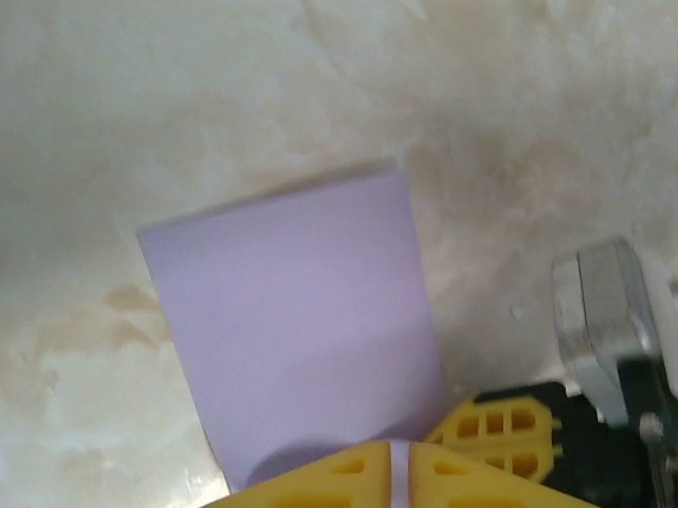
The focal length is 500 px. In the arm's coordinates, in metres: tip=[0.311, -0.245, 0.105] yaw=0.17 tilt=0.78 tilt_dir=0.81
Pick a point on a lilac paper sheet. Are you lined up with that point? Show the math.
Lilac paper sheet: pixel (295, 299)
Spot straight below the gripper: (225, 382)
Offset right in the picture ≈ 0.025 m
Offset up in the picture ≈ 0.027 m
Picture right, in the arm's axes = (cos(yaw), sin(yaw)) = (cos(0.17), sin(0.17)) = (0.986, 0.169)
Picture up, in the arm's axes = (-sin(yaw), cos(yaw)) = (-0.169, 0.986)
Move = offset right × picture right + offset up × picture up = 0.025 × (0.986, 0.169) + 0.027 × (-0.169, 0.986) = (0.020, 0.031) m
Goal = tip + move = (0.311, -0.245) + (0.020, 0.031) = (0.331, -0.214) m
Distance to move = √(0.020² + 0.031²) = 0.037 m
Lined up (within 0.02 m)? 0.037 ≥ 0.02, so no
